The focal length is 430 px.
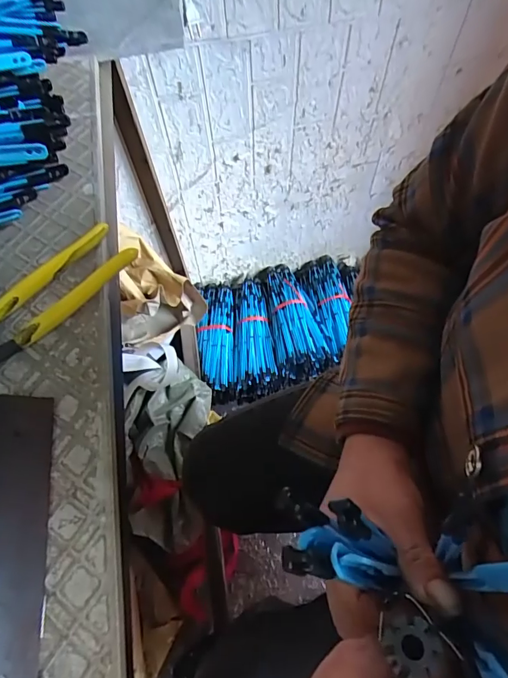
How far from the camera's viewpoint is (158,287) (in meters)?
0.859

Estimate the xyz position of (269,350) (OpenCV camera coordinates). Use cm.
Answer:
(3.7, 2.7, 102.1)

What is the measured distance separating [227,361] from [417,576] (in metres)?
0.825

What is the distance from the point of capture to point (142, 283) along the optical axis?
0.874 m

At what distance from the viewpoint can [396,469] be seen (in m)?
0.257

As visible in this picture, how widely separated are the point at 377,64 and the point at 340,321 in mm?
539

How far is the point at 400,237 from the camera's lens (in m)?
0.321

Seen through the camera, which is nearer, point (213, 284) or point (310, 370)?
point (310, 370)

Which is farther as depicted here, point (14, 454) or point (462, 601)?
point (14, 454)

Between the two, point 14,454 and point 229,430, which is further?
point 229,430

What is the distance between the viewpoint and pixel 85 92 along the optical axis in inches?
16.98

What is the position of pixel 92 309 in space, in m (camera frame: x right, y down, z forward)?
(-0.120, -0.022, 0.317)

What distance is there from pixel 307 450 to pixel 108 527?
25.4 centimetres

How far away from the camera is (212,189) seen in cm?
88.4

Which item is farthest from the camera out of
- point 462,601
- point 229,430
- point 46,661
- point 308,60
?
point 308,60

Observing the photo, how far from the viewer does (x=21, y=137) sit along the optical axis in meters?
0.319

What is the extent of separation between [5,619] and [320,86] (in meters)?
0.785

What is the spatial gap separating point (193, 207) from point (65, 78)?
1.599 feet

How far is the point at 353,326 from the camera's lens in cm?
33.1

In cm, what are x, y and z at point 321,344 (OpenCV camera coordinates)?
(16.0, 1.3, 100.4)

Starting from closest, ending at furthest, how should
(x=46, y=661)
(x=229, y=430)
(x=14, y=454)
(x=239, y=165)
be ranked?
(x=46, y=661), (x=14, y=454), (x=229, y=430), (x=239, y=165)

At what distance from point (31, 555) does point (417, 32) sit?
0.811 meters

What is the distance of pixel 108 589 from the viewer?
23.6 centimetres
